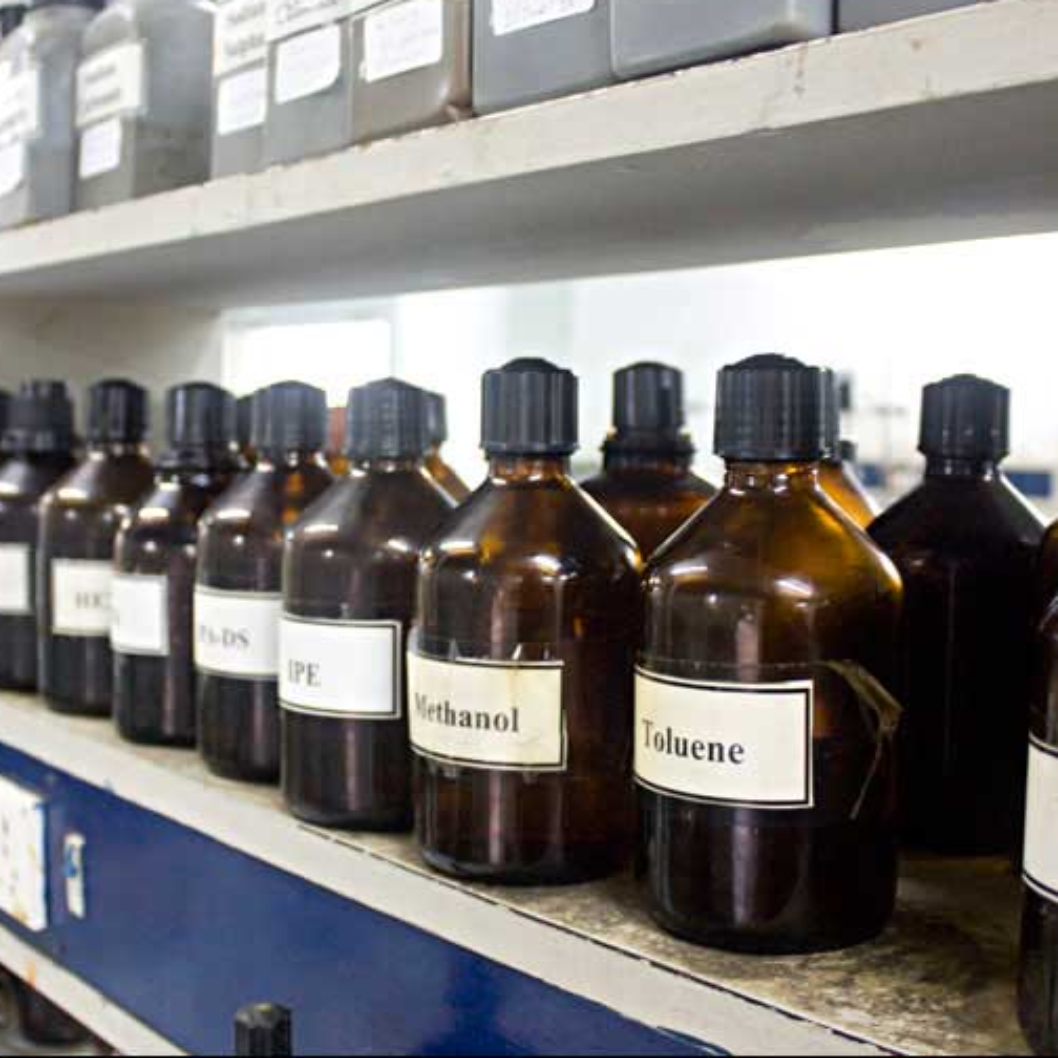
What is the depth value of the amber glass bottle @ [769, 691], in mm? 582 mm.
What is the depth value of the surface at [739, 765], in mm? 585 mm.
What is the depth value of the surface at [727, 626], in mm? 584 mm.
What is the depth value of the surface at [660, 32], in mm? 589 mm.
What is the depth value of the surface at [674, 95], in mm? 580 mm.
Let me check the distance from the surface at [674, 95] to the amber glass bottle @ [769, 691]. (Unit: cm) 15.7 cm.
